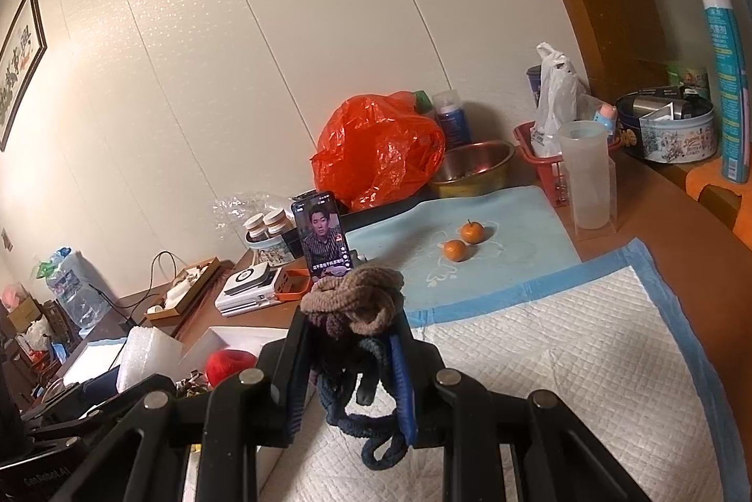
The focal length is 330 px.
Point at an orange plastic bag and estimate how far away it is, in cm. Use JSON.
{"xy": [380, 151], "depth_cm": 60.7}
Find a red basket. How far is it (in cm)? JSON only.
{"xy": [550, 173], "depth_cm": 42.6}
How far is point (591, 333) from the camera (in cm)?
25.1
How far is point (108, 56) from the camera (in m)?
0.805
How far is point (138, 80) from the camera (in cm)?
84.0
